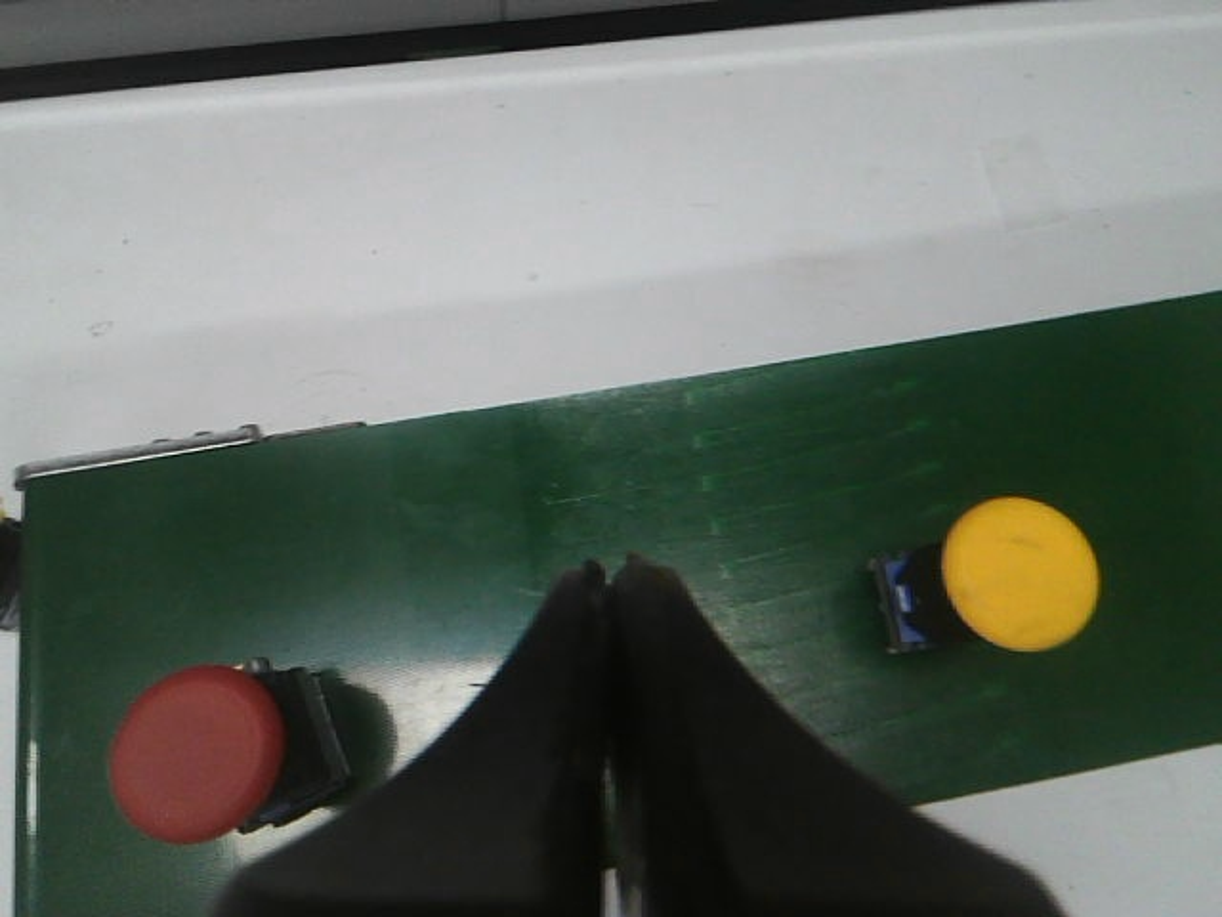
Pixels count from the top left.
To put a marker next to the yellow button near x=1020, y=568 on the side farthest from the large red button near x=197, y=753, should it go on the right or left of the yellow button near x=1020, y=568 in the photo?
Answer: Right.
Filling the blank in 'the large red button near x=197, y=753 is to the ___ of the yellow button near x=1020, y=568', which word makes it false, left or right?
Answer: Right.
